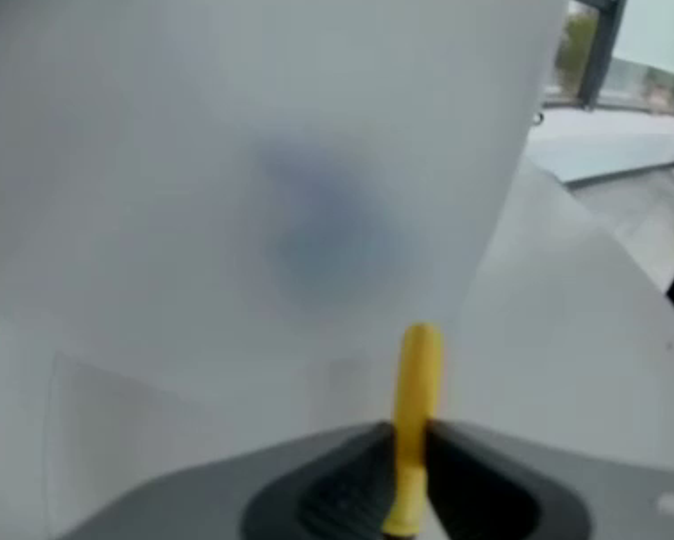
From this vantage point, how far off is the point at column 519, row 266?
About 6.8 inches
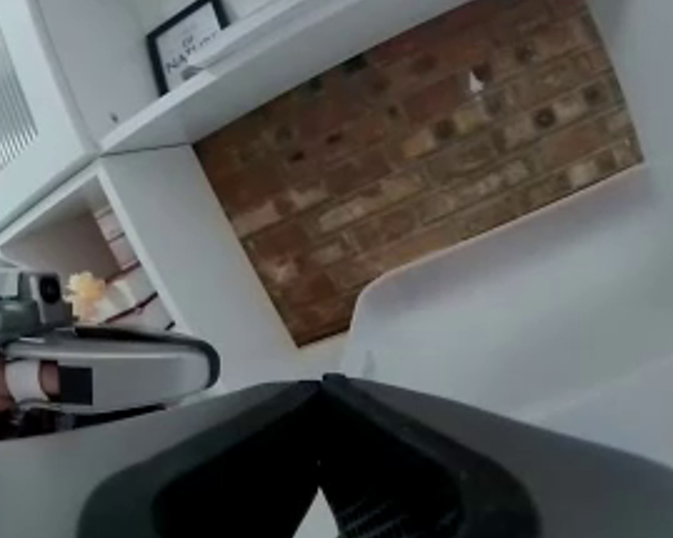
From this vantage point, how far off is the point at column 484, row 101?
About 22.8 inches
